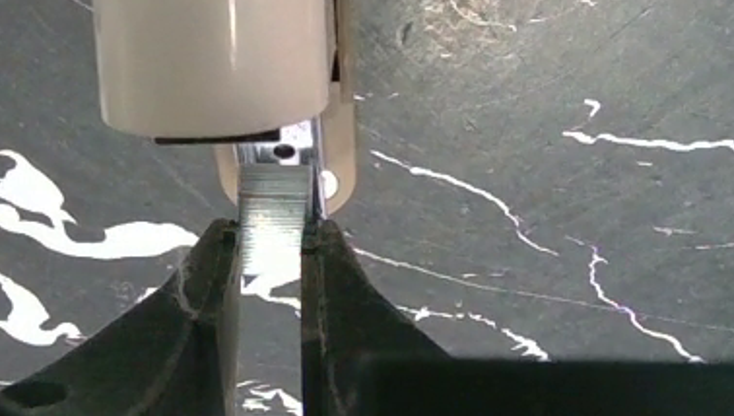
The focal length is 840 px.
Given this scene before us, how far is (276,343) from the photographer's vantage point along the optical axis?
0.735ft

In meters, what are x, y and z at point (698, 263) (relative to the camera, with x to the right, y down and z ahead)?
(0.077, 0.012, 0.202)

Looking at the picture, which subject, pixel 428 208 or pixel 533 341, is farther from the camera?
pixel 533 341

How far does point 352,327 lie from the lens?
0.094 metres

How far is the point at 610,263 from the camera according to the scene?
0.662 feet

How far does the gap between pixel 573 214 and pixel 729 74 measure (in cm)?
4.5

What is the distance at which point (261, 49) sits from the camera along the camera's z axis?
72 mm

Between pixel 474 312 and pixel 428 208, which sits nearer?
pixel 428 208

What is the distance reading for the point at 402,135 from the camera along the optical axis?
17.1 cm

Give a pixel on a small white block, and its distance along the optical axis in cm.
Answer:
(216, 37), 7.0 cm

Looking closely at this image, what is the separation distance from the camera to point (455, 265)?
20.1 centimetres

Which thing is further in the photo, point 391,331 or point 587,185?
point 587,185

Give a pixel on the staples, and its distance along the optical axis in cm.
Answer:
(274,193), 14.0 cm

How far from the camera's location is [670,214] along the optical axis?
0.624ft

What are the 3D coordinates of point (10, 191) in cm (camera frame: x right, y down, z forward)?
(-7.8, -0.4, 17.9)

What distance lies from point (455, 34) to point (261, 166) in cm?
4.4

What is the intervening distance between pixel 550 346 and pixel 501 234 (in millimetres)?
48

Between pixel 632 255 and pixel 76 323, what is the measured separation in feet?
0.451

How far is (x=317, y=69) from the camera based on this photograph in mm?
78
